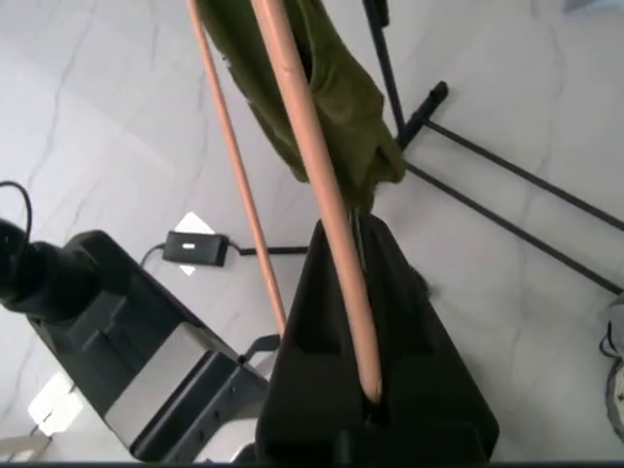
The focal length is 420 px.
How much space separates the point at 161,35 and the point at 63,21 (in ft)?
2.309

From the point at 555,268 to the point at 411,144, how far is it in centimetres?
51.6

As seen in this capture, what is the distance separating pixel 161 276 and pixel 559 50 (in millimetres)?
1407

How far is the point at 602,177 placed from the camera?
104.8 centimetres

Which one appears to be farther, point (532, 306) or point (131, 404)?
point (532, 306)

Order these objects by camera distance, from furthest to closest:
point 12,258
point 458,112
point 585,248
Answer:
point 458,112
point 585,248
point 12,258

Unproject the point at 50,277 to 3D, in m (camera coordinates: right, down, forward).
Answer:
(-0.297, 0.049, 0.470)

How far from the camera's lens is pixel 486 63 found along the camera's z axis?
1239 millimetres

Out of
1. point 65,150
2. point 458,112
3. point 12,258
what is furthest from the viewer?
point 65,150

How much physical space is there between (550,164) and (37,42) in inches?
94.72

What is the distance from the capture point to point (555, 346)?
981 mm

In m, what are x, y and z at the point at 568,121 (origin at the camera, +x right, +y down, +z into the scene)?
(0.693, -0.304, 1.113)

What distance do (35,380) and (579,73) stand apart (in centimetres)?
204.1

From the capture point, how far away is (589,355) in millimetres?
954

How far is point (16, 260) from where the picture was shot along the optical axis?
42.8cm

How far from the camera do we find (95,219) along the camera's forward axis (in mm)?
1605

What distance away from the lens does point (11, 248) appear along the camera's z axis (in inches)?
16.69

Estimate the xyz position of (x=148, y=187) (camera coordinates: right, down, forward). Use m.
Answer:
(-0.610, -0.173, 1.561)

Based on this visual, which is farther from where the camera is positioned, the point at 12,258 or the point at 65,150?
the point at 65,150

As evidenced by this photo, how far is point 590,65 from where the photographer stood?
1.135m

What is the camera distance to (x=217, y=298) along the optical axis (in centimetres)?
131.7

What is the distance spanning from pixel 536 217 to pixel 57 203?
1739 mm

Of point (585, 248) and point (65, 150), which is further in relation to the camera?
point (65, 150)
